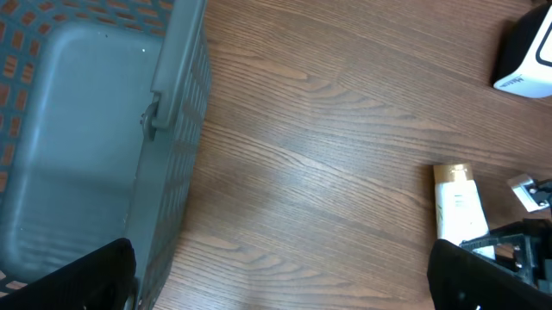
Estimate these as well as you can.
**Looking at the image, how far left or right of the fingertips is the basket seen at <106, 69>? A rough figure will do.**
Left by 0.25 meters

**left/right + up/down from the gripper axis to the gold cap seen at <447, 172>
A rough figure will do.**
Right by 0.25 meters, down by 0.13 meters

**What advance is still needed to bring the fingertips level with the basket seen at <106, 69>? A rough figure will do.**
0.35 meters

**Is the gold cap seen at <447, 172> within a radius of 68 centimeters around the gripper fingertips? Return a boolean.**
True

